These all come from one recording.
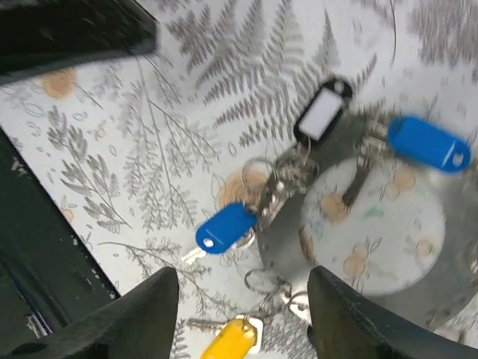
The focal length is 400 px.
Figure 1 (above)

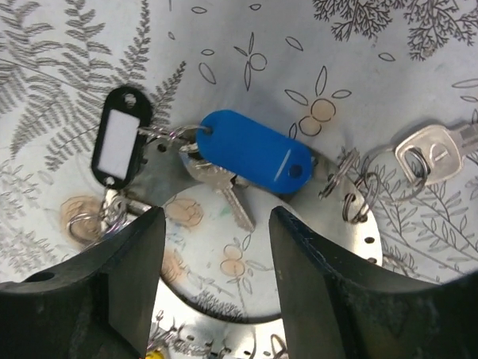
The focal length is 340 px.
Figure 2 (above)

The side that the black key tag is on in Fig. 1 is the right.
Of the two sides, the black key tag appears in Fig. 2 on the left.
